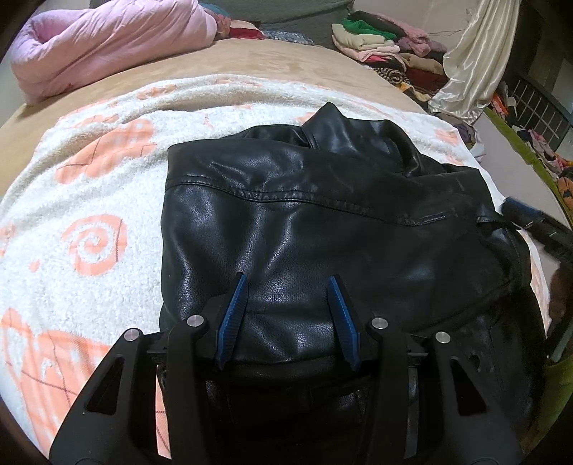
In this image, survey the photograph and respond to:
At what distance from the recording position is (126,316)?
106mm

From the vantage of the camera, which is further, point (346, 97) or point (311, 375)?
point (346, 97)

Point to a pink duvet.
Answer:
[107, 43]

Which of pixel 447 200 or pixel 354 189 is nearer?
pixel 354 189

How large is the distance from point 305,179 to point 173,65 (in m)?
0.615

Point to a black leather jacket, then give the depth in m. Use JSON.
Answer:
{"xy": [304, 222], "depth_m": 0.131}

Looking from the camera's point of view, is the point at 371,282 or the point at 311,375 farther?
the point at 371,282

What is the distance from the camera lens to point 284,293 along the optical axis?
0.107 metres

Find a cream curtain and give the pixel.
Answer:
(476, 61)

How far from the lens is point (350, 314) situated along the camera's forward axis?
3.19 inches

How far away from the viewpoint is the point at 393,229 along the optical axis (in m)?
0.153

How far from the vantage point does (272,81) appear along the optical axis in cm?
37.8

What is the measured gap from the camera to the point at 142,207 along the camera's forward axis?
15.7 centimetres

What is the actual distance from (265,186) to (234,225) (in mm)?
36

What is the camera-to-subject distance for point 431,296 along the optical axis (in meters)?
0.120

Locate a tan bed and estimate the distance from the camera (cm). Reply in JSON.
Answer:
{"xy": [287, 61], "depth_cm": 61.7}

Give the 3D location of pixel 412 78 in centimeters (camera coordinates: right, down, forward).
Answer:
(92.3, -109.9, 114.8)

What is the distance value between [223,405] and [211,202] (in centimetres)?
11.3

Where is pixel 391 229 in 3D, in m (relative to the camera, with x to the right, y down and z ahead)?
(0.078, 0.001, 0.153)

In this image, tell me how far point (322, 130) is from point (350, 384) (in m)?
0.244

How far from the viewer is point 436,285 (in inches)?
4.98
